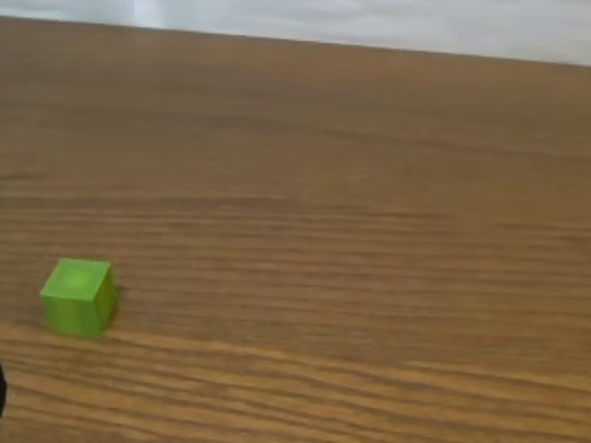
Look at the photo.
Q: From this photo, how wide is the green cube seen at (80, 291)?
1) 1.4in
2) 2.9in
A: 1)
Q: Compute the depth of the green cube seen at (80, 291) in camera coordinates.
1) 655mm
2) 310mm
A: 2)
